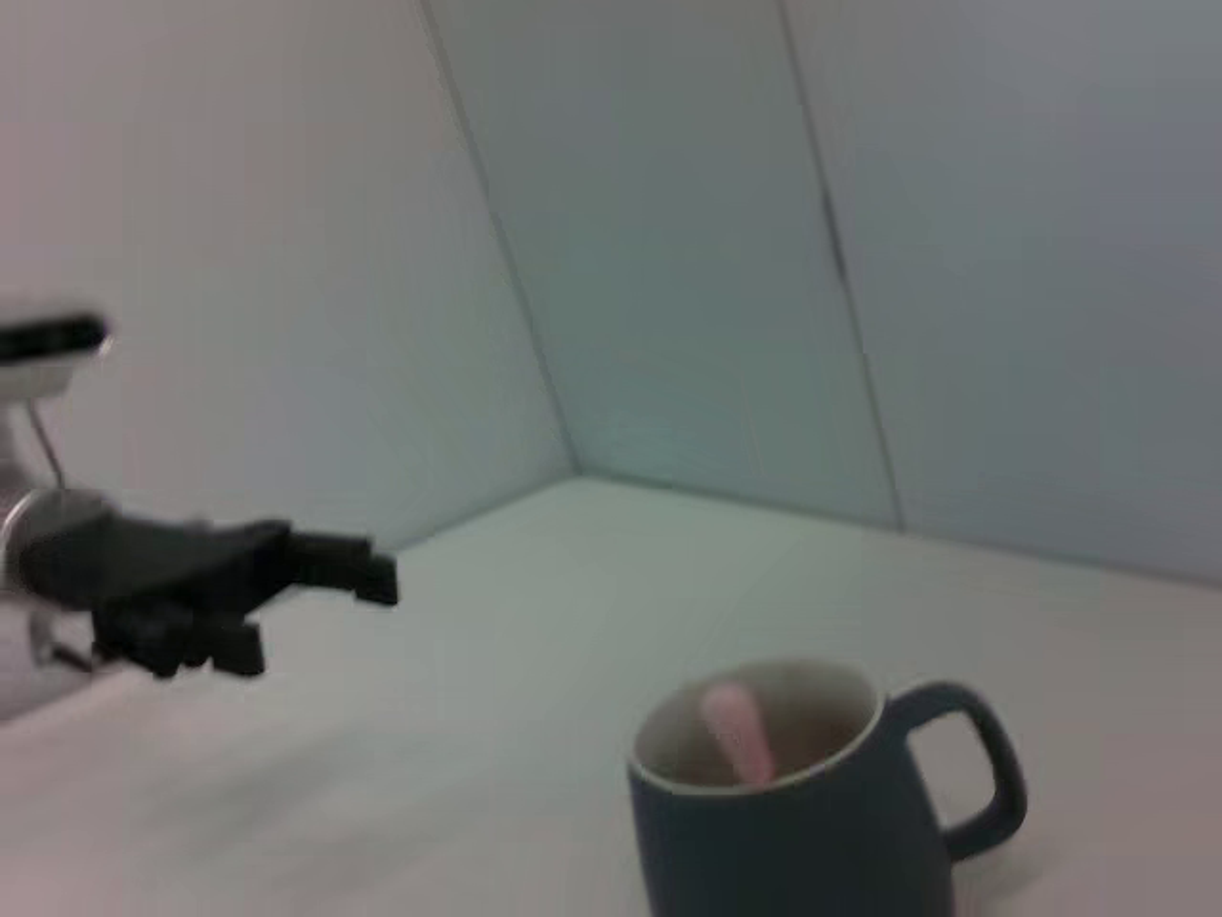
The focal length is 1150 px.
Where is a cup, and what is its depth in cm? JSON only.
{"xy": [812, 805], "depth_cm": 31.1}
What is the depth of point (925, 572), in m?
0.631
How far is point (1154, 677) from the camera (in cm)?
47.5
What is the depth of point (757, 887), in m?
0.317
